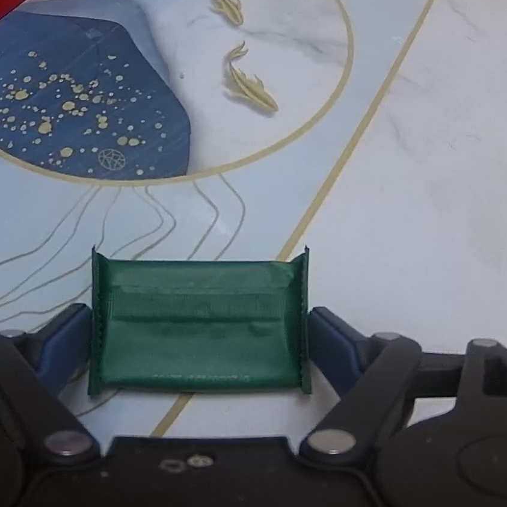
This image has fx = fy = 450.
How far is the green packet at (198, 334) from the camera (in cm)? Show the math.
Real size ≈ 4.3 cm
Edges: (198, 261), (199, 391)
Size in pixels = √((199 - 198)² + (391 - 261)²) = 130 px
Depth = focal length · real size / size in pixels = 450 · 4.3 / 130 = 14.9 cm
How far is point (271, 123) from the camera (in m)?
0.20
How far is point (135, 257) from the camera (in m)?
0.17
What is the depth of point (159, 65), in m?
0.22
